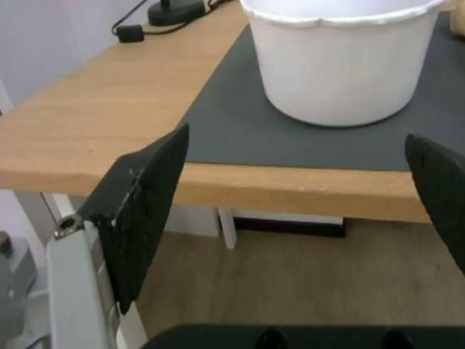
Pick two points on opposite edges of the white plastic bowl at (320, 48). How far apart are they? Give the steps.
Real size ~ 16.9 cm
Opposite edges: (257, 55), (429, 37)
Apparent size = sqrt((429 - 257)**2 + (55 - 37)**2) = 173 px
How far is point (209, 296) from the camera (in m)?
1.047
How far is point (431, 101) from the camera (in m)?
0.311
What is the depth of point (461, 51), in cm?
39.3
